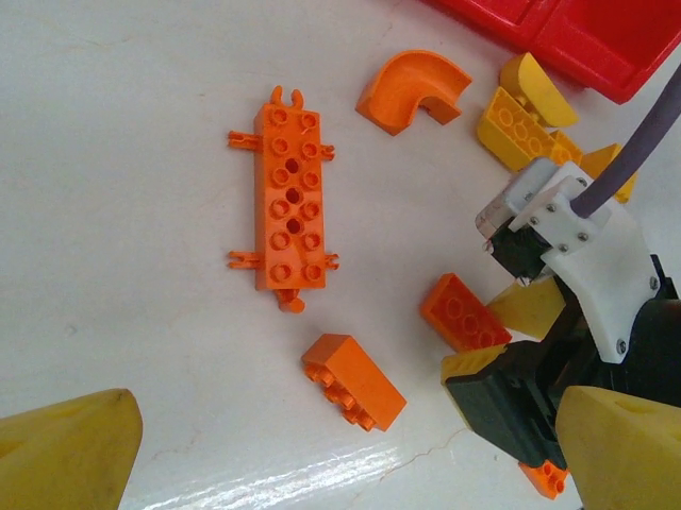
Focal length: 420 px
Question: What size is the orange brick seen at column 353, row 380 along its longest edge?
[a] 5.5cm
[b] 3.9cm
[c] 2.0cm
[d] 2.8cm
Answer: a

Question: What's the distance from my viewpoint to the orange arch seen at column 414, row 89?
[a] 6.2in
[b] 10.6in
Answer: b

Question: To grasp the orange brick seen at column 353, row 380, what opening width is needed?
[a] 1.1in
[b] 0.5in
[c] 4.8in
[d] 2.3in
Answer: a

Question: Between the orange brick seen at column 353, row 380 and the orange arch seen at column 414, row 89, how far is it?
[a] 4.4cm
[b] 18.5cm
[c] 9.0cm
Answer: b

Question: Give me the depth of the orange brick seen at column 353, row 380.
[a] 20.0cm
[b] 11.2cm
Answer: a

